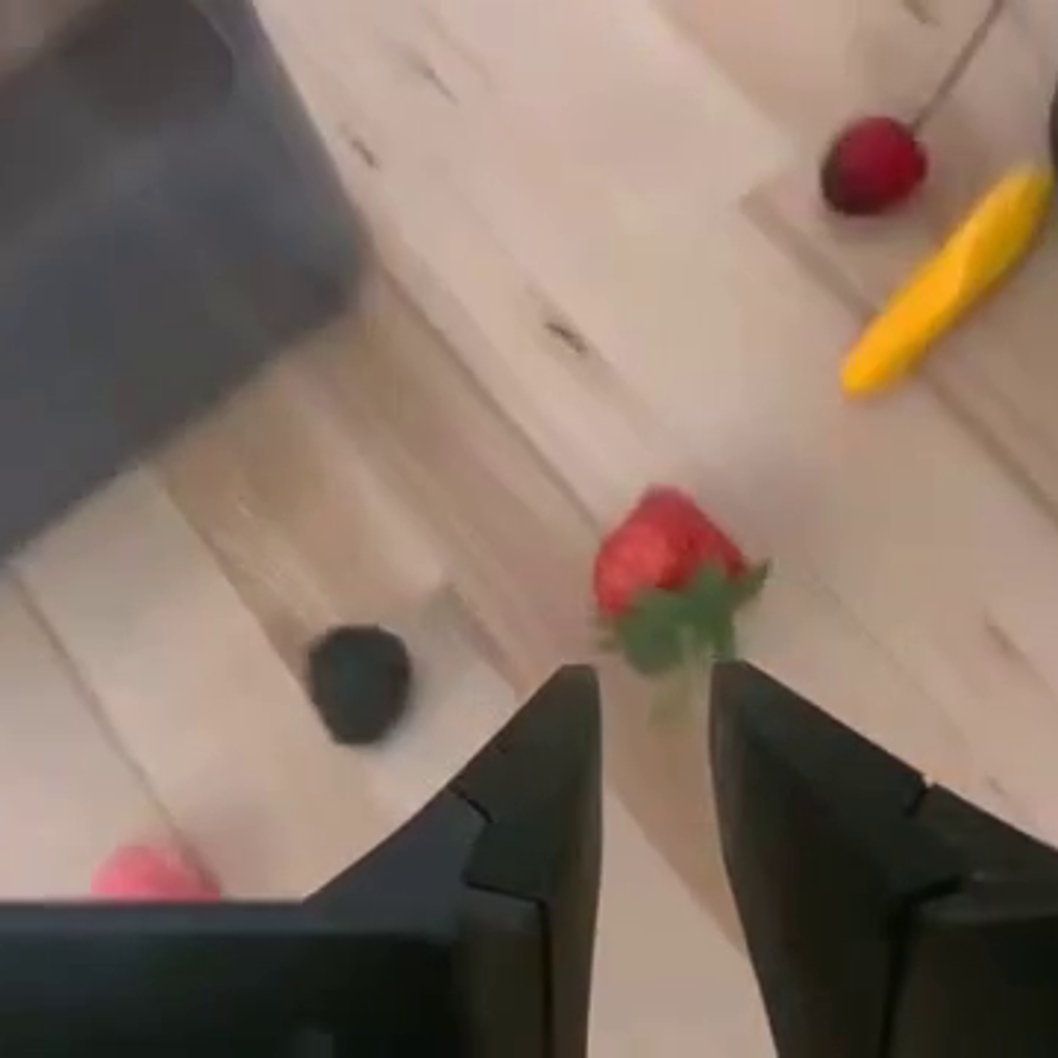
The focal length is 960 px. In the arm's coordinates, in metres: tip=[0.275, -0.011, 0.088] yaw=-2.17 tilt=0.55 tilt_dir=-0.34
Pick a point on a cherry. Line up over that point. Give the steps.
Cherry: pixel (874, 163)
Going straight down, the gripper lands at: (686, 698)
Error right in the picture ≈ 0.045 m
Error up in the picture ≈ 0.119 m
Picture right, in the arm's axes = (cos(yaw), sin(yaw)) = (cos(-2.17), sin(-2.17)) = (-0.564, -0.826)
Picture up, in the arm's axes = (-sin(yaw), cos(yaw)) = (0.826, -0.564)
Move = error right × picture right + error up × picture up = 0.045 × (-0.564, -0.826) + 0.119 × (0.826, -0.564) = (0.073, -0.104) m
Target = tip + move = (0.275, -0.011) + (0.073, -0.104) = (0.348, -0.115) m
Length of the move = √(0.073² + (-0.104)²) = 0.127 m
Lined up to begin with (within 0.02 m)? 0.127 ≥ 0.02, so no
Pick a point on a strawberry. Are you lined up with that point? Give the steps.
Strawberry: pixel (668, 565)
Going straight down, the gripper lands at: (686, 698)
Error right in the picture ≈ -0.002 m
Error up in the picture ≈ 0.026 m
Picture right, in the arm's axes = (cos(yaw), sin(yaw)) = (cos(-2.17), sin(-2.17)) = (-0.564, -0.826)
Picture up, in the arm's axes = (-sin(yaw), cos(yaw)) = (0.826, -0.564)
Move = error right × picture right + error up × picture up = -0.002 × (-0.564, -0.826) + 0.026 × (0.826, -0.564) = (0.023, -0.013) m
Target = tip + move = (0.275, -0.011) + (0.023, -0.013) = (0.298, -0.024) m
Length of the move = √(0.023² + (-0.013)²) = 0.026 m
Lined up (within 0.02 m)? 0.026 ≥ 0.02, so no
